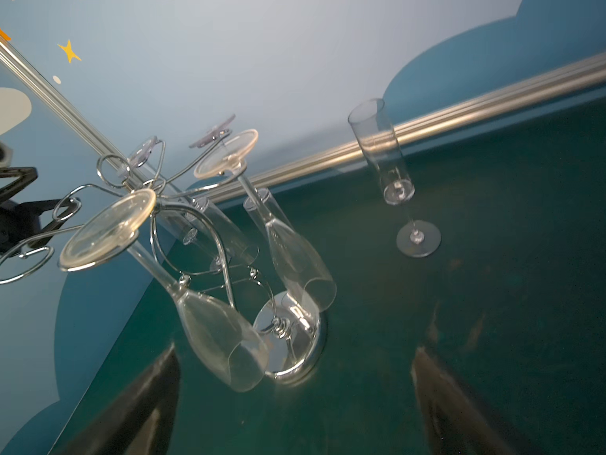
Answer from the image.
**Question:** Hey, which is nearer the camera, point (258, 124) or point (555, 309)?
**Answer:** Point (555, 309).

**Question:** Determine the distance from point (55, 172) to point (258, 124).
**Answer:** 23.3 inches.

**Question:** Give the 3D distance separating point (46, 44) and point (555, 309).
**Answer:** 42.8 inches.

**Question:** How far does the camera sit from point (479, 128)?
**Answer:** 21.1 inches.

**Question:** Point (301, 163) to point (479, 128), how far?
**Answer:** 15.1 inches.

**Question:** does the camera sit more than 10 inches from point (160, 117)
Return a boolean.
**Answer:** True

